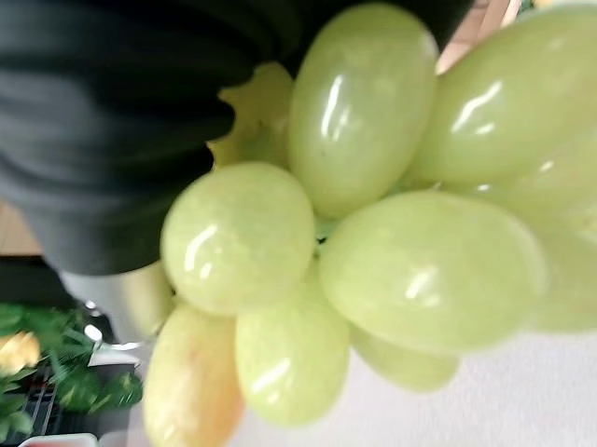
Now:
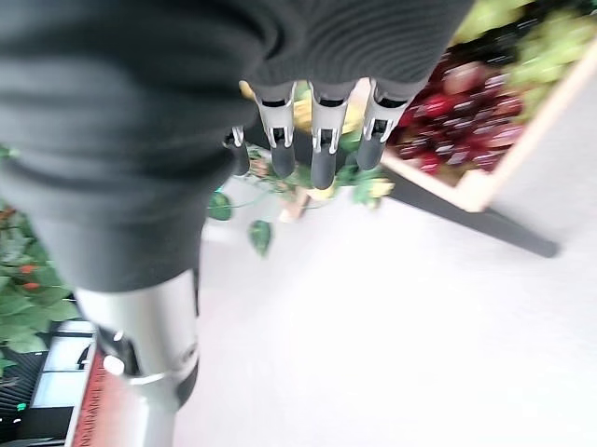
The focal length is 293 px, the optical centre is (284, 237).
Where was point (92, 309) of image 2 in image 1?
on the gripper
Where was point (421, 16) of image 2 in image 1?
moved
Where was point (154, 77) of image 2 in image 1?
on the gripper
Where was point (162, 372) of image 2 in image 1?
moved
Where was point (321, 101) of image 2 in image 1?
moved
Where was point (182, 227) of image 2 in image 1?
on the gripper
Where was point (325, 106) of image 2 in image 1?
moved
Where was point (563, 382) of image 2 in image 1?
out of view
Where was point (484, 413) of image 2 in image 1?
out of view
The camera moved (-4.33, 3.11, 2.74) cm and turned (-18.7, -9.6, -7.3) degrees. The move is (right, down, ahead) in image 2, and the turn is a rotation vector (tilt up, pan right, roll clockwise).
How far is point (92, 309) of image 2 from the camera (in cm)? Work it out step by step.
Match in image 1: it moves with the camera, so can't triangulate
Depth ≈ 7.1 cm
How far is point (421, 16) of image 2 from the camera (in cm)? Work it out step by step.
Match in image 1: it moved, so can't triangulate
Depth ≈ 6.5 cm
